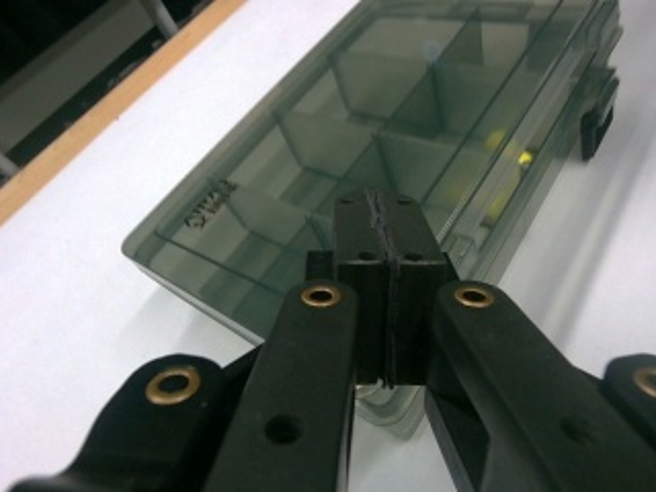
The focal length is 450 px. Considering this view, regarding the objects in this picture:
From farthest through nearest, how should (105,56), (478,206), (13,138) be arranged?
(105,56) > (13,138) > (478,206)

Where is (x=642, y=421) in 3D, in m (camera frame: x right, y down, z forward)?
(0.039, 0.022, 0.053)

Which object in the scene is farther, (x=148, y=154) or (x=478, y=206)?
(x=148, y=154)

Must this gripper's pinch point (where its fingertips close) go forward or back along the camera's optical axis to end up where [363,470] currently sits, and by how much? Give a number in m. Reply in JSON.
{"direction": "forward", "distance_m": 0.039}

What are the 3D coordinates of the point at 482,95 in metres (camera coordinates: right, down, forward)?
(0.070, -0.068, 0.198)

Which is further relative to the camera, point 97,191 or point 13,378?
point 97,191

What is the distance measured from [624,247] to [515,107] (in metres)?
0.07

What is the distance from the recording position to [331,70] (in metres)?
0.24

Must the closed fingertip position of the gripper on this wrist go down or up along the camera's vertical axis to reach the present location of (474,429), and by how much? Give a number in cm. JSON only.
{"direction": "down", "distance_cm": 2.4}

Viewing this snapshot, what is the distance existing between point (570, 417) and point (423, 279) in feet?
0.12

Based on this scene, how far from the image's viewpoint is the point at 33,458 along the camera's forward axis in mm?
198

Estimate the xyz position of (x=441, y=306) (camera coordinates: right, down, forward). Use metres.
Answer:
(0.019, 0.010, 0.075)

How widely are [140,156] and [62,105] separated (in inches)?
58.06

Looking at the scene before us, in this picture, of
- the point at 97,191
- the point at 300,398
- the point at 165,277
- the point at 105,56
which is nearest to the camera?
the point at 300,398

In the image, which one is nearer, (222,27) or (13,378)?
(13,378)

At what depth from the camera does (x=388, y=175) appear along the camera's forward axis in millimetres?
201

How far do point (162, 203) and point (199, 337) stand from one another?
6.3 cm

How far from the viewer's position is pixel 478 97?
7.86 inches

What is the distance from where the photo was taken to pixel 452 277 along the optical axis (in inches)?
3.47

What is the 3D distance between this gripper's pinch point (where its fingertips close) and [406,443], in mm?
75

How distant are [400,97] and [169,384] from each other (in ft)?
0.64

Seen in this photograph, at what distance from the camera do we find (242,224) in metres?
0.19

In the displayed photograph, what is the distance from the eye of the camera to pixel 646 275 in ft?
0.52

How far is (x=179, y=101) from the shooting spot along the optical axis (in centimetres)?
35.0

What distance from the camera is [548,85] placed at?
16.6cm

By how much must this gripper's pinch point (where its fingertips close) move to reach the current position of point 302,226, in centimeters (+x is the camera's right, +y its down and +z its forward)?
(-2.4, -1.4, 5.8)

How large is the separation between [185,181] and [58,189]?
0.595ft
